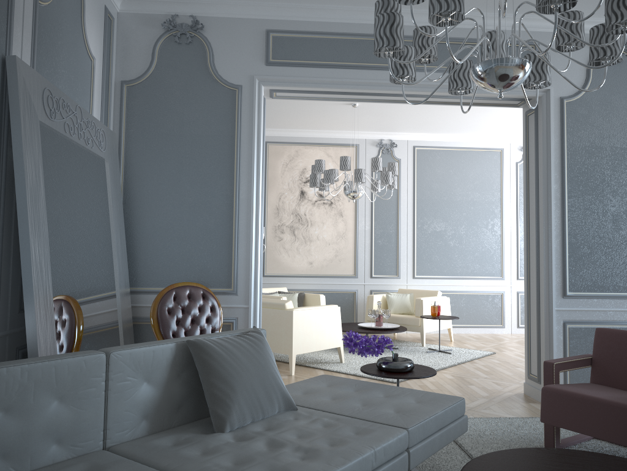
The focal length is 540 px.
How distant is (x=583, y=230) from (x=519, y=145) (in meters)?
4.10

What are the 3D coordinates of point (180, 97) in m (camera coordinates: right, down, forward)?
(-0.91, -0.88, 3.73)

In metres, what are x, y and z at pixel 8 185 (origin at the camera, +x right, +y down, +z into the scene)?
(-1.27, -0.17, 2.25)

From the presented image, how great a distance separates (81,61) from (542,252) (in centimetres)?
325

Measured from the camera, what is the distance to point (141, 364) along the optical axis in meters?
1.89

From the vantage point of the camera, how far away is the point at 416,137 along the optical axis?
756 centimetres

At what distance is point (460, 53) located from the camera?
3.89 m

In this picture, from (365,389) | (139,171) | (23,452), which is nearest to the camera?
(23,452)

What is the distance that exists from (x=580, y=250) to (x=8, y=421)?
363 cm

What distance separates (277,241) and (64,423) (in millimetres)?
5711

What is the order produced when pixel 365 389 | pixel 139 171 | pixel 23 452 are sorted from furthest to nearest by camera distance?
pixel 139 171, pixel 365 389, pixel 23 452

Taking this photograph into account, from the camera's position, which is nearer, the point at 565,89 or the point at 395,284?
the point at 565,89

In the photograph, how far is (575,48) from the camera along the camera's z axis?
2397mm

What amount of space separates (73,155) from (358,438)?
1987mm

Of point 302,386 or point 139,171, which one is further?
point 139,171

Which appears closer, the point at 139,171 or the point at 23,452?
the point at 23,452

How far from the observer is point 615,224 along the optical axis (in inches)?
153

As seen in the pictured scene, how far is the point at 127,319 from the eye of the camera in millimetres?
3426

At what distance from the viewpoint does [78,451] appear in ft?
5.55

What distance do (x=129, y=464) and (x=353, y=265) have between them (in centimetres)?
590

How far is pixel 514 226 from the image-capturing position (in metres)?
7.60

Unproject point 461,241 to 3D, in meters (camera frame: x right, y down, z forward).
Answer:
(2.05, 0.21, 7.53)

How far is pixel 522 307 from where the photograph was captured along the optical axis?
754cm
